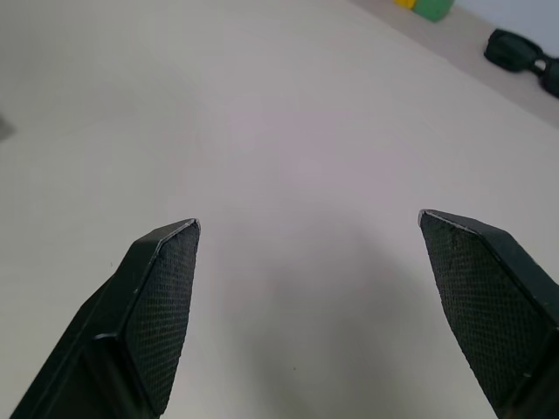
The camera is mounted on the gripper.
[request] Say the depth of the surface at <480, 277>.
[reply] 0.072 metres.
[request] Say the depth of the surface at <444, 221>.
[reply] 0.089 metres.
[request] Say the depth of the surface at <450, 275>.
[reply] 0.085 metres.
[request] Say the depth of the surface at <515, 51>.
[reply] 0.419 metres.
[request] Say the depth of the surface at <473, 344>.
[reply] 0.075 metres.
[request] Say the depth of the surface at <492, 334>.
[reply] 0.069 metres.
